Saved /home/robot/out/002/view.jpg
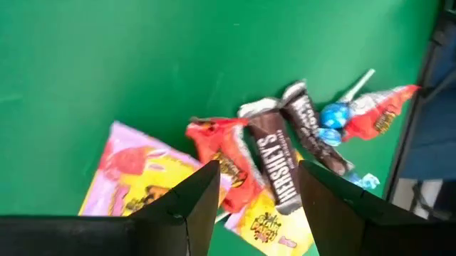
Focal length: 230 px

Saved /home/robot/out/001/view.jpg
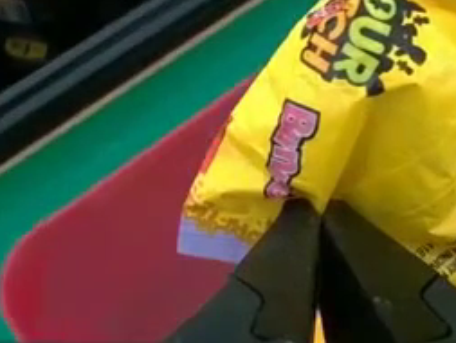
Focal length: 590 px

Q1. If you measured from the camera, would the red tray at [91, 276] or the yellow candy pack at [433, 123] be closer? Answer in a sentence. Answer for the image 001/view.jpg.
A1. The nearer one is the yellow candy pack.

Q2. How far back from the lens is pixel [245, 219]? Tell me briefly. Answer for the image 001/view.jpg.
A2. About 0.104 metres.

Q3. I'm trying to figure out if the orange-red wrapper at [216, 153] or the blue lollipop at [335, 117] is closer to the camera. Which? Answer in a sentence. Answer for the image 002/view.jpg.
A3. It's the orange-red wrapper.

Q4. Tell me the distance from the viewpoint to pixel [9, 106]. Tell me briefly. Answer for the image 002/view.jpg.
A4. 0.118 metres or so.

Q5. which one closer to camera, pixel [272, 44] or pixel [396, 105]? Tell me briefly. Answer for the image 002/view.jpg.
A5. Should be pixel [272, 44].

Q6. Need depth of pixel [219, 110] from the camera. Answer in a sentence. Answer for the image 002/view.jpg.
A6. Its depth is about 0.160 metres.

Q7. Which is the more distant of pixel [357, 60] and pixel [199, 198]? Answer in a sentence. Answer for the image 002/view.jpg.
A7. It would be pixel [357, 60].

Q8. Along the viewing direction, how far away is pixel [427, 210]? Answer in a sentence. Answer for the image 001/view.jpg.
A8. Its depth is about 0.101 metres.

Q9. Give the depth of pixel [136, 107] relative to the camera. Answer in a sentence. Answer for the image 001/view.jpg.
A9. The camera is 0.281 metres from pixel [136, 107].

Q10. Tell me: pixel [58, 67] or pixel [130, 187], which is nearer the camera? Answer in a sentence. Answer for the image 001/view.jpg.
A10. Pixel [130, 187] is in front.

